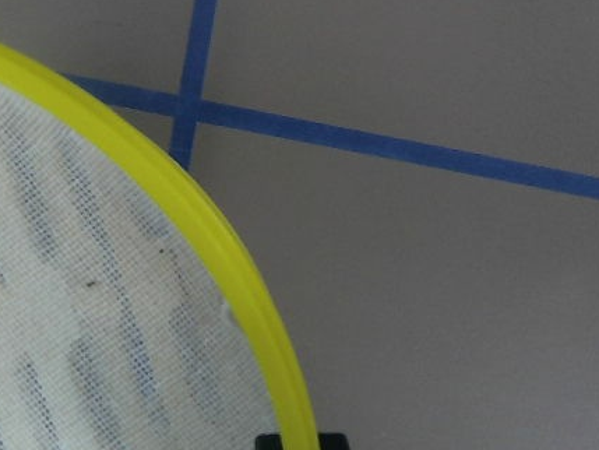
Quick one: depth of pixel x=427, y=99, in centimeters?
29.6 cm
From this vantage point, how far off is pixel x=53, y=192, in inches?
5.9 in
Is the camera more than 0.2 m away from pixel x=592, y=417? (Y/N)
Y
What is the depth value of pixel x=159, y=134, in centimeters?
28.2 cm
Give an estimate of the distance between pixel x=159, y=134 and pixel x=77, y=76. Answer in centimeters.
4.4 cm
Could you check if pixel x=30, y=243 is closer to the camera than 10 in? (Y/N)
Y
